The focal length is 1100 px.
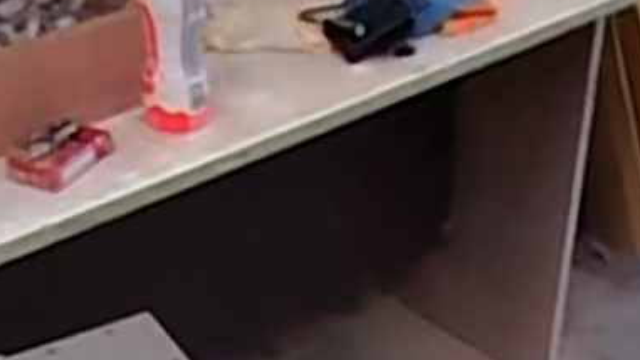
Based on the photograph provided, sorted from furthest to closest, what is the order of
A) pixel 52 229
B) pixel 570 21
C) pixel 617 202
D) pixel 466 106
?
pixel 617 202
pixel 466 106
pixel 570 21
pixel 52 229

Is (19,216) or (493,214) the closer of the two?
(19,216)

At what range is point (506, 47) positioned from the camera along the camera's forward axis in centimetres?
124.9

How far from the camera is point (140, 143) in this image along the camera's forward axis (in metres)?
1.001

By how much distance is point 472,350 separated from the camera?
1.923 m

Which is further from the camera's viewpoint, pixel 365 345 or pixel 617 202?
pixel 617 202

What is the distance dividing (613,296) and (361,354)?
491 millimetres

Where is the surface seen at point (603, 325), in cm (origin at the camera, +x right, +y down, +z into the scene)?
(48.4, 25.0, 196.6)

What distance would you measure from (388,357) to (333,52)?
0.790 m

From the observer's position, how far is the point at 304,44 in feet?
3.990

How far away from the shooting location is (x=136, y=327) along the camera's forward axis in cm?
82.2

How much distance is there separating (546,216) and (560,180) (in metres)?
0.066

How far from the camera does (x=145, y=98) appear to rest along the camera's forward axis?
3.286 ft

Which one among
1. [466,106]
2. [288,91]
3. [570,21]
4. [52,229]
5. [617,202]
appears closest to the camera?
[52,229]

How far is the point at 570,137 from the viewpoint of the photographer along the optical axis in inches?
77.00

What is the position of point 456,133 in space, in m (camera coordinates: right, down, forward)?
(0.219, -0.075, 1.830)

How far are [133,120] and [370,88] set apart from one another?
24.3cm

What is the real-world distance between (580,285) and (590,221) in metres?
0.163

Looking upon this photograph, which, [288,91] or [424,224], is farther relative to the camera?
[424,224]

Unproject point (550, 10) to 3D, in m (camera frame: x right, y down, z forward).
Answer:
(0.263, -0.194, 1.313)

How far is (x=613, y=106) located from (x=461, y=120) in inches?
14.13

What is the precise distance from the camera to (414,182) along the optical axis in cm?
174.3

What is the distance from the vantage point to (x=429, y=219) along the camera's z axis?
73.43 inches
